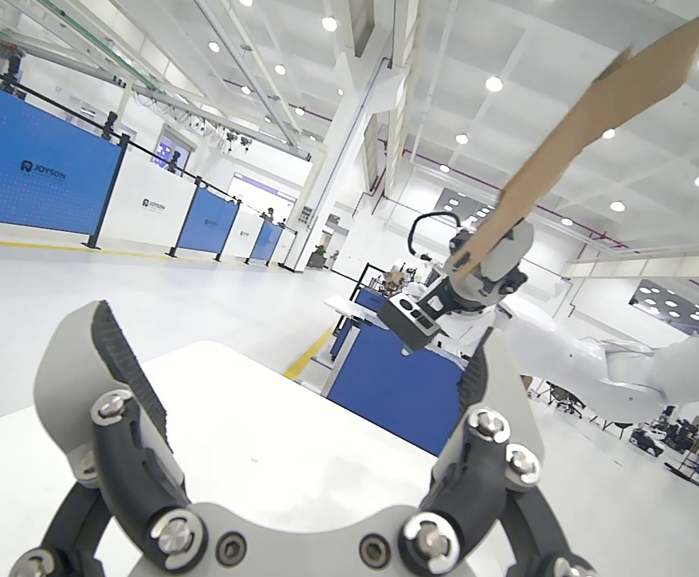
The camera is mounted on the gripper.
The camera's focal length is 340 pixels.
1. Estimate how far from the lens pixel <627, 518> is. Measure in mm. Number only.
2987
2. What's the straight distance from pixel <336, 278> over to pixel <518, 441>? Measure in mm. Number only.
7315
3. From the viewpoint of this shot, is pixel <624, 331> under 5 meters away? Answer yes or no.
No
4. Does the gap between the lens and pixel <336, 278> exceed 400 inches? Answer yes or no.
No
